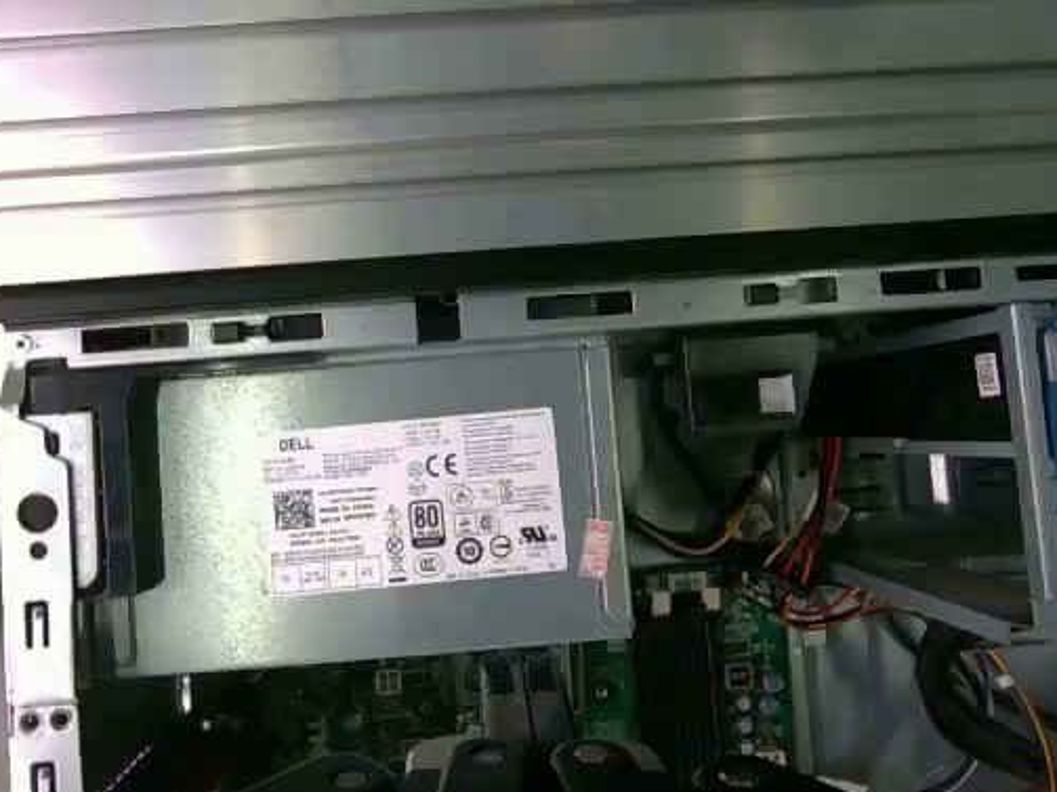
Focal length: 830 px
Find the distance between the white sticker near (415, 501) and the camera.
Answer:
21.5cm.
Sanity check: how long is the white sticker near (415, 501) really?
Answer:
7.7cm.
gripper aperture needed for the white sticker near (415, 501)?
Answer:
4.2cm.
